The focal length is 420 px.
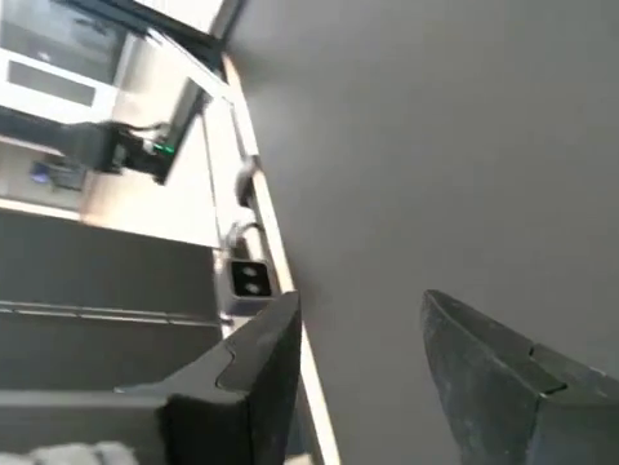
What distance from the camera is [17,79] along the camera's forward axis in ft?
15.250

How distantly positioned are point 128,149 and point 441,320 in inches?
29.51

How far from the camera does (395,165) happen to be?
0.940ft

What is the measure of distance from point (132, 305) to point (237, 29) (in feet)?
5.963

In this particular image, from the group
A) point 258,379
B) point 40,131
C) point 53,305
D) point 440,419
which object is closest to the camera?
point 258,379

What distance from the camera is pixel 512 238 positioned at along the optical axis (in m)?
0.206

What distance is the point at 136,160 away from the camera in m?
0.749

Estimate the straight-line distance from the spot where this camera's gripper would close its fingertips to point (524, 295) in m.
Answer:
0.125

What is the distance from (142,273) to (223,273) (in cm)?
206.1

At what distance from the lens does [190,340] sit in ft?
7.117

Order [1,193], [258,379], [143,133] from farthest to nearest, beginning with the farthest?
[1,193] → [143,133] → [258,379]

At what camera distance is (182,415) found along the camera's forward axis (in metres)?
0.037

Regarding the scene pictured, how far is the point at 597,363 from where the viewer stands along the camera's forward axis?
0.166 meters

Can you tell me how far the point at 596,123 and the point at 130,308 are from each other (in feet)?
7.243

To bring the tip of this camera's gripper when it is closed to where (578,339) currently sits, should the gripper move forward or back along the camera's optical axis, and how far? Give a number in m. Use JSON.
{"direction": "forward", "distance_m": 0.064}

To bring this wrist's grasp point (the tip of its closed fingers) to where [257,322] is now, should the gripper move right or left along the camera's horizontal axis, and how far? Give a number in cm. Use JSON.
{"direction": "left", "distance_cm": 2.4}

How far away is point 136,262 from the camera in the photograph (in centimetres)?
226.9

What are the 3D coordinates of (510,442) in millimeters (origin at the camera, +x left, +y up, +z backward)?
(-32, -33, -64)

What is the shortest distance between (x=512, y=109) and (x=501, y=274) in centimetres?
8.8

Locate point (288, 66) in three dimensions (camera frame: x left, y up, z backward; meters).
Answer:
(0.023, 0.179, -0.452)

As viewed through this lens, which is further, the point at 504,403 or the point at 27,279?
the point at 27,279

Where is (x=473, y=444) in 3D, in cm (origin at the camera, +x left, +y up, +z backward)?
(-3.1, -4.0, -7.6)

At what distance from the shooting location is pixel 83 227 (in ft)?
7.286

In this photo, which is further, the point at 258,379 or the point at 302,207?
the point at 302,207

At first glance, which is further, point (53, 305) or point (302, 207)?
point (53, 305)

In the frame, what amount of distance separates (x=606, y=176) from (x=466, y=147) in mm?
78

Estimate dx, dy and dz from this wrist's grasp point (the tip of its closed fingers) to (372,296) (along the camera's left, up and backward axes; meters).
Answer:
(-0.029, -0.024, -0.175)
